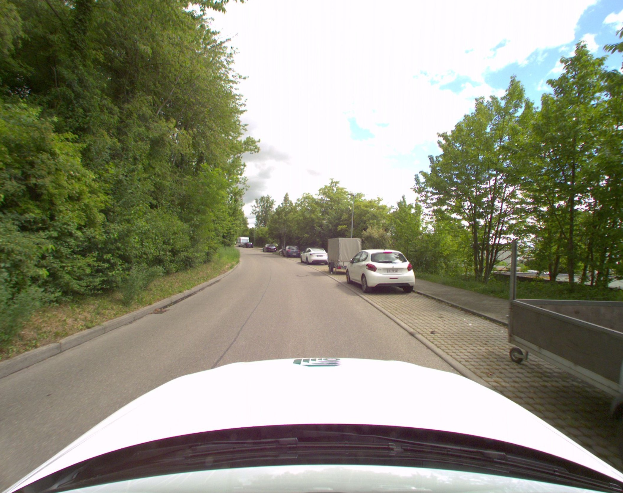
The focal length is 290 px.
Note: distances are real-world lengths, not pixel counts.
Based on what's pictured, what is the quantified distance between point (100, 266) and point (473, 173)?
1239 cm

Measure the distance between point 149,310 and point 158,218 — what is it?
2.60 metres

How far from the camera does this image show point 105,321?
575cm

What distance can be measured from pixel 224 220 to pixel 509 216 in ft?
54.1

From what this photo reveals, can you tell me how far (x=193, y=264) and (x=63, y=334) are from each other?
8.91 m

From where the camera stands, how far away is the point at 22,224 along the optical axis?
16.1 feet

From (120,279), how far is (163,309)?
135cm

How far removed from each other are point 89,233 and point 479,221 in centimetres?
1370

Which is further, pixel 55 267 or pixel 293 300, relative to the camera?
pixel 293 300

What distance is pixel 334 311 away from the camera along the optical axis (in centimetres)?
713

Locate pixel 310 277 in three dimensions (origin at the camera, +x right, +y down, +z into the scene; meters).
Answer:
(-0.03, 1.61, 15.11)

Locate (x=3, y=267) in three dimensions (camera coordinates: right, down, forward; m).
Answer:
(-4.56, 0.31, 4.29)

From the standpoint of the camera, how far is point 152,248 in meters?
8.09

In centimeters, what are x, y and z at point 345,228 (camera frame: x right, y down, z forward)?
(328, -172, 2772)

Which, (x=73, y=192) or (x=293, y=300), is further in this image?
(x=293, y=300)

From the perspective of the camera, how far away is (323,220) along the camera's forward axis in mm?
35073

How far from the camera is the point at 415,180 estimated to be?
548 inches

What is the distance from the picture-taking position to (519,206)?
10.6 m

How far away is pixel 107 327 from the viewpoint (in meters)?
5.58

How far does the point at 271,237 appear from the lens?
210 ft

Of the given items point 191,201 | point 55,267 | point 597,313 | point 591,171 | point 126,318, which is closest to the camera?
point 597,313

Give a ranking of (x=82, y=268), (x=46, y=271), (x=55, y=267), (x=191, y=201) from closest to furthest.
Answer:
(x=46, y=271)
(x=55, y=267)
(x=82, y=268)
(x=191, y=201)

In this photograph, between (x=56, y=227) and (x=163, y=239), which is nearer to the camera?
(x=56, y=227)
